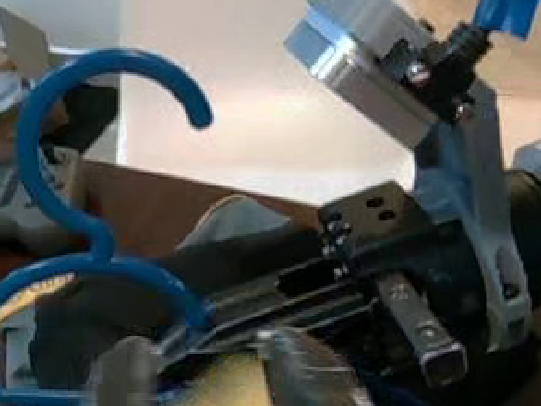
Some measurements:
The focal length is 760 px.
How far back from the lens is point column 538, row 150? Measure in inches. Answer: 10.5 in
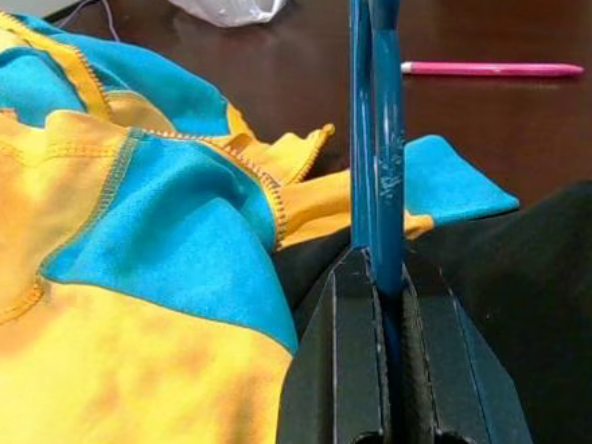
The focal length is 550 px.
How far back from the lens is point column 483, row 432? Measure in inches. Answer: 2.5 in
